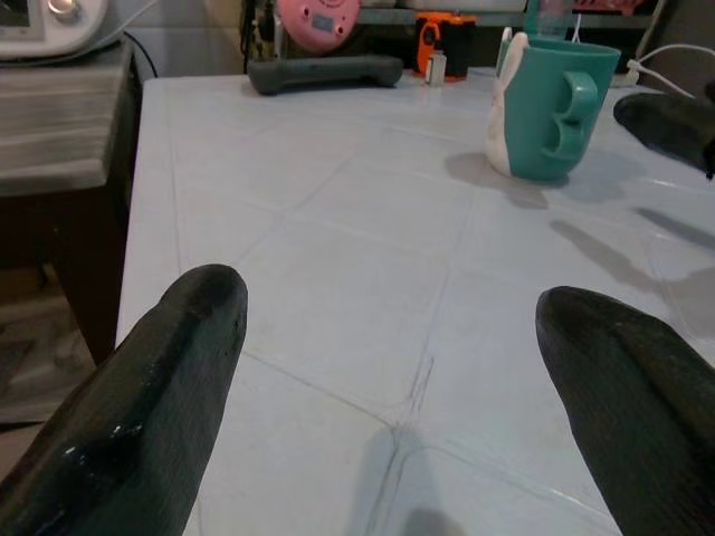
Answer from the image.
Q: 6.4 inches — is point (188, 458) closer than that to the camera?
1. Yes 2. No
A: 1.
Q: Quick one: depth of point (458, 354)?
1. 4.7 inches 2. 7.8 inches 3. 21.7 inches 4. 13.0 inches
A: 2.
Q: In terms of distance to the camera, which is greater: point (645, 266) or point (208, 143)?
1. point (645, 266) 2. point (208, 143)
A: 2.
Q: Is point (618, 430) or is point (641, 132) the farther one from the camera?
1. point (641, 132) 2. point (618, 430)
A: 1.
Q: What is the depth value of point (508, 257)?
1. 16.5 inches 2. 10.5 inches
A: 2.
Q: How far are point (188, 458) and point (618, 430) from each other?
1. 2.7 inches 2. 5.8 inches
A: 1.
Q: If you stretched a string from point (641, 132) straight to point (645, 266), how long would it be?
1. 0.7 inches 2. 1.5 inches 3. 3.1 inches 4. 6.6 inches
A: 3.
